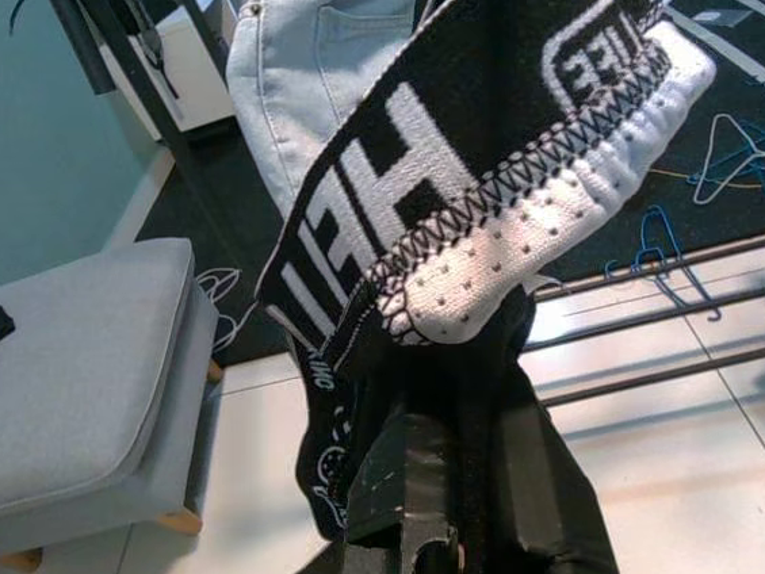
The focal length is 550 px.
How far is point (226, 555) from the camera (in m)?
0.837
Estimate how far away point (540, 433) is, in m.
0.071
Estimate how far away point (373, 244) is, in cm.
7.8
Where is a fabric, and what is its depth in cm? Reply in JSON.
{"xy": [526, 110], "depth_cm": 6.9}
